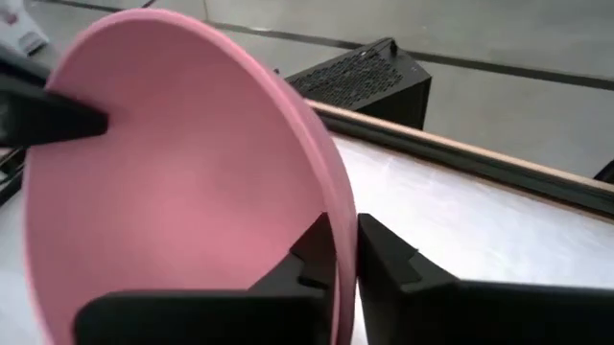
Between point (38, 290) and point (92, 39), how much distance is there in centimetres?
12.2

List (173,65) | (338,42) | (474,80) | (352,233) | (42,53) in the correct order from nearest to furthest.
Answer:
(352,233)
(173,65)
(474,80)
(338,42)
(42,53)

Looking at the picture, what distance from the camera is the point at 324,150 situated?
8.7cm

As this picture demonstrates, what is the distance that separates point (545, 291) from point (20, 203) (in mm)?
636

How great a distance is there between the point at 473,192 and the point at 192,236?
0.32 m

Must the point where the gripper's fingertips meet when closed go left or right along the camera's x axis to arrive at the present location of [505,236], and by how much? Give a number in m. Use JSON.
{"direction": "right", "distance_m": 0.198}

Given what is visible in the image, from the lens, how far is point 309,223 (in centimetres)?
14.0

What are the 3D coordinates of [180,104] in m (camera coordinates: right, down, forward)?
(-0.064, -0.035, 0.154)

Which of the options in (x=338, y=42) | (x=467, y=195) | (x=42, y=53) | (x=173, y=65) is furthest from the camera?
(x=42, y=53)

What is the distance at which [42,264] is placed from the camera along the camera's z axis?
0.506 feet

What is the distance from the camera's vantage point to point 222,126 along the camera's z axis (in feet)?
0.51

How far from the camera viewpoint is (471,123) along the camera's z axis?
1483mm

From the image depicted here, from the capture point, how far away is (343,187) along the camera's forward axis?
0.308ft

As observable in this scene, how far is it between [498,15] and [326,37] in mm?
1076

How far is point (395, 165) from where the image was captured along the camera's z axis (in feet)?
1.32

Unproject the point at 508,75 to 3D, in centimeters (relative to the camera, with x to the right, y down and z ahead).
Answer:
(105.1, -52.6, 162.1)

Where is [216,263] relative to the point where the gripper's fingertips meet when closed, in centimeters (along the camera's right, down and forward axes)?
(-6.1, 3.0, 6.0)

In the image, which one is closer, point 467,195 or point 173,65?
point 173,65

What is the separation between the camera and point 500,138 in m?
1.40

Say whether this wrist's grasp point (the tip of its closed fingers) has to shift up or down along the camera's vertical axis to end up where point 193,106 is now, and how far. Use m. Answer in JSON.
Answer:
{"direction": "up", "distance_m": 0.052}

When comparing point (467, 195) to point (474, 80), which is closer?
point (467, 195)

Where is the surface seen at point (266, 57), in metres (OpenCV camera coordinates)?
(-0.292, -0.796, 2.090)

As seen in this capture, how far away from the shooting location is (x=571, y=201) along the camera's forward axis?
33.2 centimetres

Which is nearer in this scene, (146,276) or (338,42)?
(146,276)

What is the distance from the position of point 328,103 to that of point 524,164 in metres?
0.58

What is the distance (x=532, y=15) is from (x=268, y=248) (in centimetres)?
239.0

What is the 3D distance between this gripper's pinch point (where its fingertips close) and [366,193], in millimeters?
283
